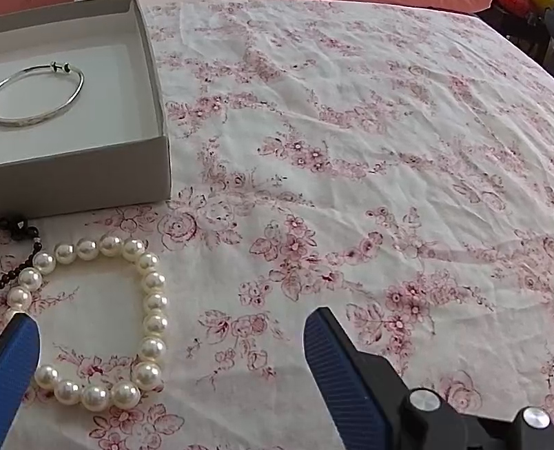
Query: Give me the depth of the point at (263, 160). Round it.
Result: Roughly 21 centimetres from the viewpoint.
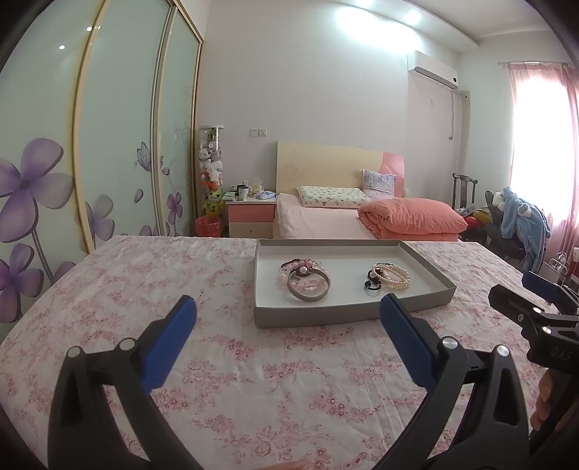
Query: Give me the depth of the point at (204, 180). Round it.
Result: Roughly 205 centimetres from the viewpoint.
